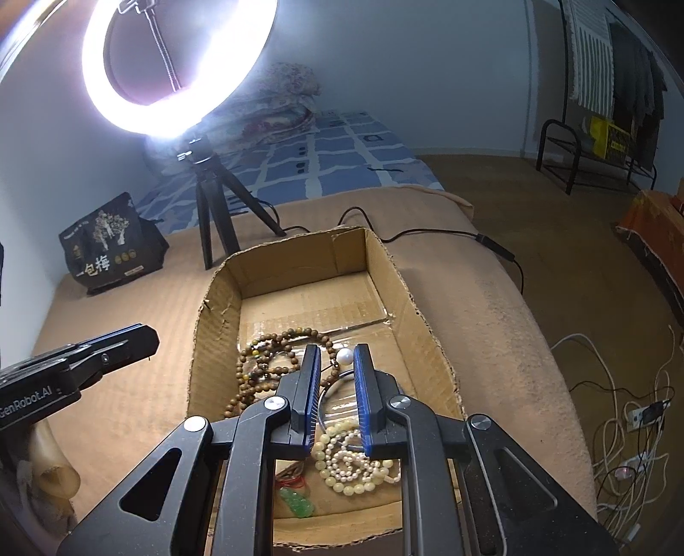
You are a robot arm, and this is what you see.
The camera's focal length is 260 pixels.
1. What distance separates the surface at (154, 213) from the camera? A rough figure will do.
63 cm
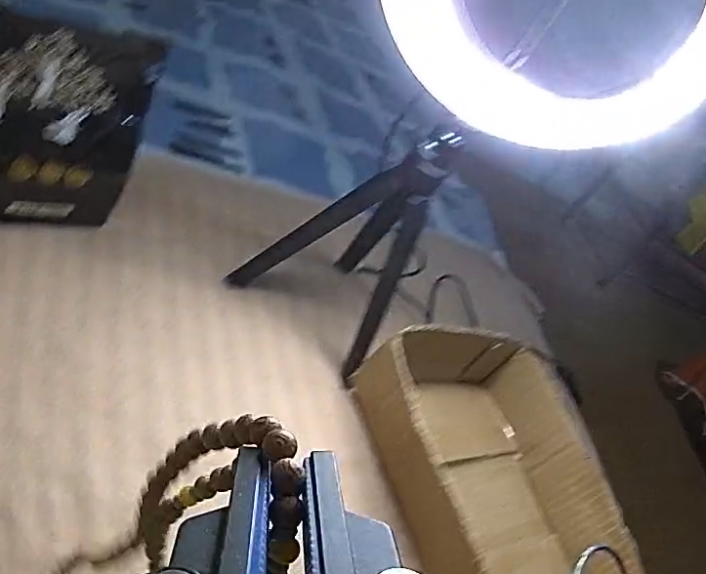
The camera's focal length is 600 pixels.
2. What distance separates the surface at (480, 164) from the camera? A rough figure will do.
202 cm
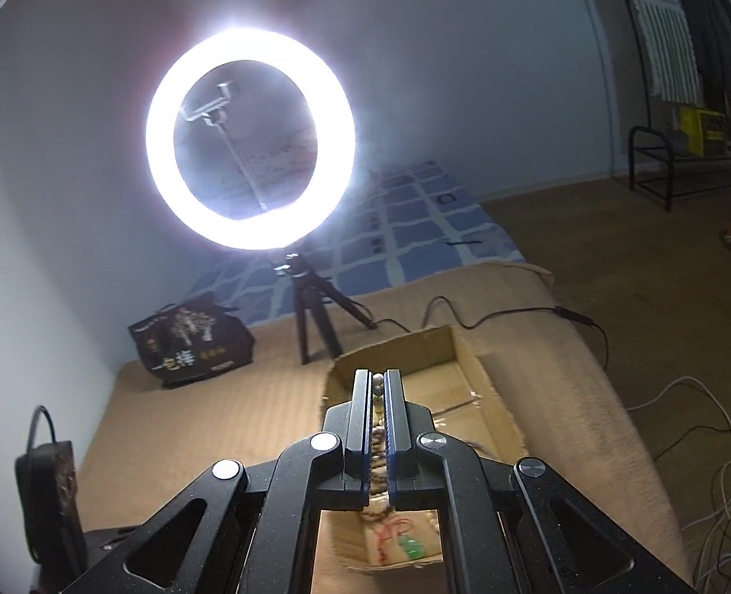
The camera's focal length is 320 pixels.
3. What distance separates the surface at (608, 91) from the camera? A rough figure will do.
111 cm
